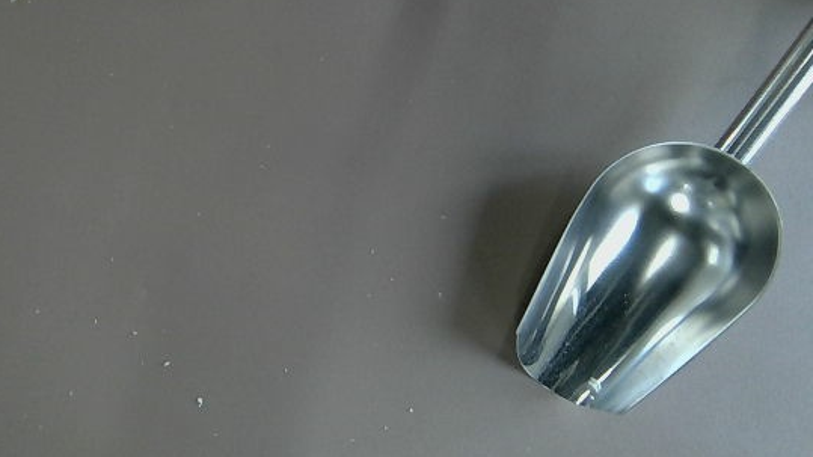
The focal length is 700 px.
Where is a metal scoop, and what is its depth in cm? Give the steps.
Pixel: (667, 248)
Edge pixels: (632, 153), (756, 297)
Span in pixels = sqrt((756 - 632)^2 + (297 - 153)^2) = 190 px
Actual span ≈ 9.4 cm
Distance from the camera = focal length * actual span / span in pixels = 700 * 9.4 / 190 = 34.6 cm
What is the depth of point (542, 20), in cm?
40.3
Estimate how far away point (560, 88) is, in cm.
39.7
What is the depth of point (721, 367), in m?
0.377
